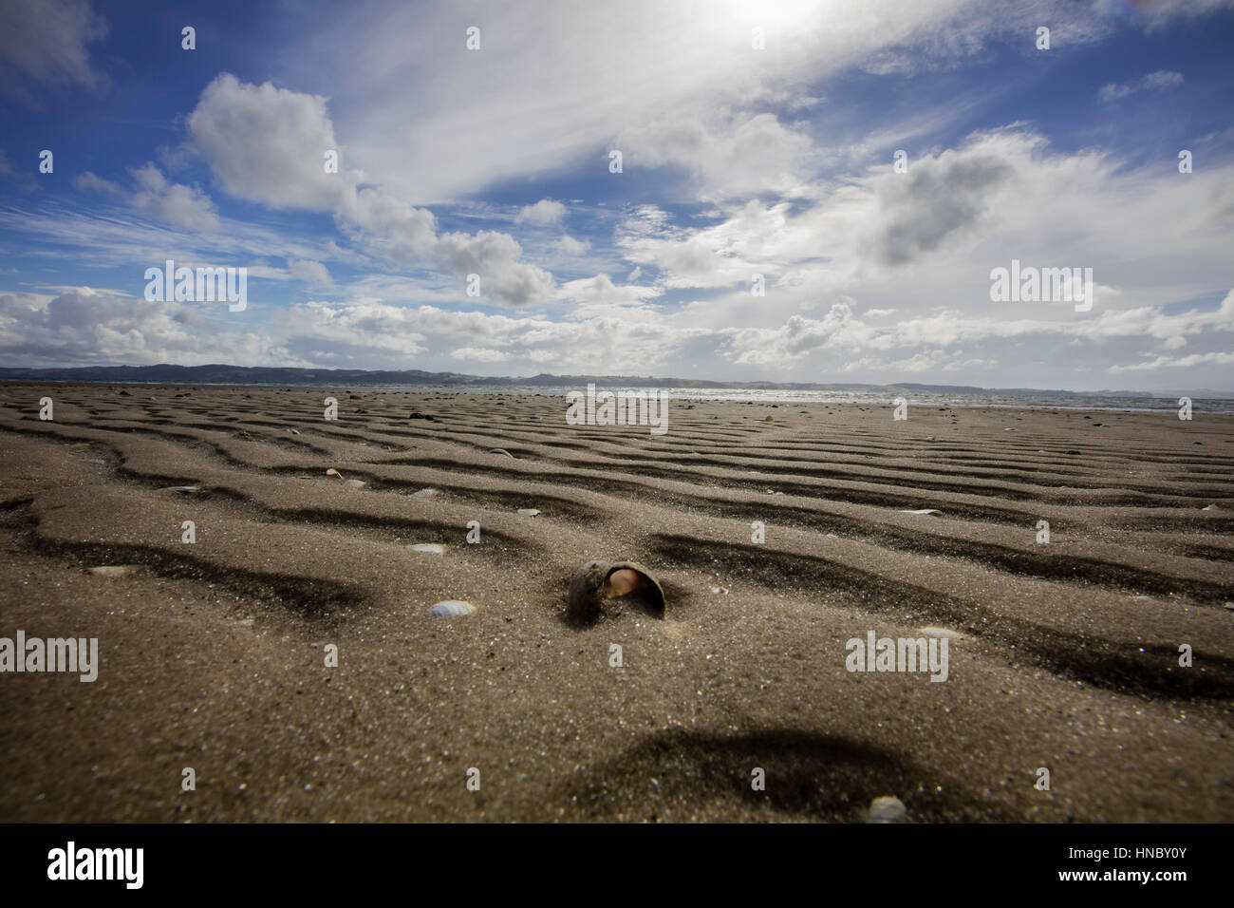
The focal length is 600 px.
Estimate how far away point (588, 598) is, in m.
0.27
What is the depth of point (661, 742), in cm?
20.0
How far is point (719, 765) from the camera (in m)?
0.19
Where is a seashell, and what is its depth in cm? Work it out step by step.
Position in the image: (611, 588)
Endpoints: (569, 595), (658, 582)
Span in pixels = sqrt((658 - 569)^2 + (595 - 582)^2) = 90 px
True span: about 4.2 cm
Depth = focal length * true span / span in pixels = 600 * 4.2 / 90 = 28.0 cm
